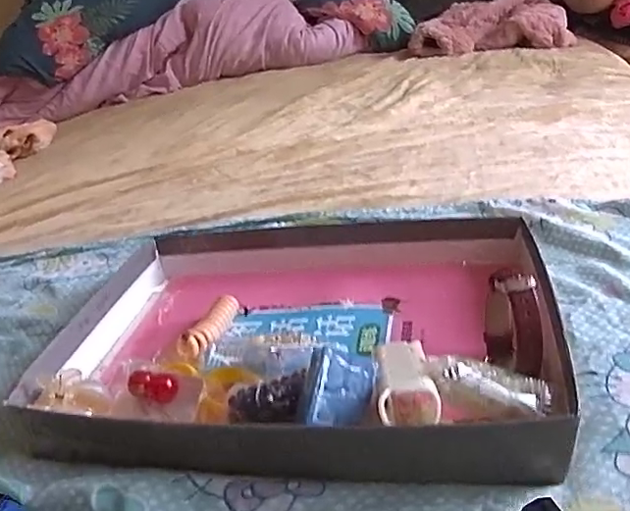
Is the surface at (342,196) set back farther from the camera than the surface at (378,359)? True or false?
true
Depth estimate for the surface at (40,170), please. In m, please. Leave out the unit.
1.035
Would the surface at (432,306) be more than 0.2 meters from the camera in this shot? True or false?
true
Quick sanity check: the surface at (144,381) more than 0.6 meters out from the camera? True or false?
false
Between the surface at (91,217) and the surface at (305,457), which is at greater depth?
surface at (91,217)
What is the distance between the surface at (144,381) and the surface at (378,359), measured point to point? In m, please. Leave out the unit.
0.126
